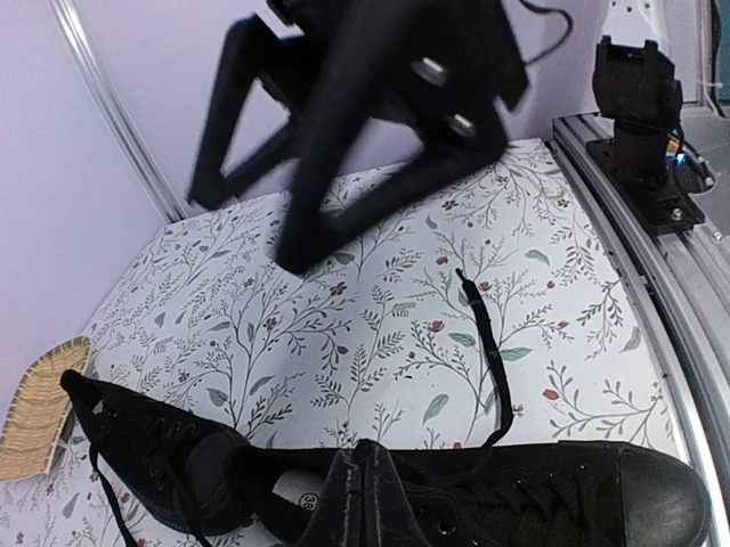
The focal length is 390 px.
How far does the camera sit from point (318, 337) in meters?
0.339

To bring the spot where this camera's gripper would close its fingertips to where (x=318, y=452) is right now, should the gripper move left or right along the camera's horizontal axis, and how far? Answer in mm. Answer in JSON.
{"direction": "left", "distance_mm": 24}

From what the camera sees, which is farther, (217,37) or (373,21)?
(217,37)

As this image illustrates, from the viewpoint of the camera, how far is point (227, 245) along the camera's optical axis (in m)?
0.541

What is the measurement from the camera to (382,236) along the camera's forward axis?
1.406ft

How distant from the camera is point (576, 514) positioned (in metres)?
0.127

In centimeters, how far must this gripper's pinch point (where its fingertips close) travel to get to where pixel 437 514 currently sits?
8.0

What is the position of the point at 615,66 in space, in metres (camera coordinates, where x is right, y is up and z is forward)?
(0.230, 0.183, 0.268)

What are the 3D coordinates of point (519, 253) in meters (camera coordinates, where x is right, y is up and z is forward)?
(0.144, 0.013, 0.336)

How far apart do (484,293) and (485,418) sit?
0.116 m

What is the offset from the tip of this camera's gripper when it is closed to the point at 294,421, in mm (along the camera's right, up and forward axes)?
(-51, -64, 183)

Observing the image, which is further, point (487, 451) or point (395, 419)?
point (395, 419)

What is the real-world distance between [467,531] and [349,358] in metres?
0.186

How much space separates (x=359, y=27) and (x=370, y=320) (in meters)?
0.269

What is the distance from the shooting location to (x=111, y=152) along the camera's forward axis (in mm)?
608

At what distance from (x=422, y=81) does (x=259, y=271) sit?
0.384 m

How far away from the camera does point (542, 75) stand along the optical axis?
494mm

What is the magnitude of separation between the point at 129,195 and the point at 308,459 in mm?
664

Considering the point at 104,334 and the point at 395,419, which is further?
the point at 104,334

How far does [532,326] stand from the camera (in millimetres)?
271

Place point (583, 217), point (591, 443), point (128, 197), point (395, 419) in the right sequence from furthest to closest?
point (128, 197) > point (583, 217) > point (395, 419) > point (591, 443)

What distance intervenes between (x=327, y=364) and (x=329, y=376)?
0.013 m

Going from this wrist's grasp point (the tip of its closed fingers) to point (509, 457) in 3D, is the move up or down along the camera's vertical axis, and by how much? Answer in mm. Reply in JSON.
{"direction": "down", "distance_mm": 43}

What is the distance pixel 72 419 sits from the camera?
349 millimetres

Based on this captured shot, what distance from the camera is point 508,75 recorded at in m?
0.112

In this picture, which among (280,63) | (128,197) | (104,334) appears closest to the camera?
(280,63)

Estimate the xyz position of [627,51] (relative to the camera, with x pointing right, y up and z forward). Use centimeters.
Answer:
(23.8, 19.4, 25.4)
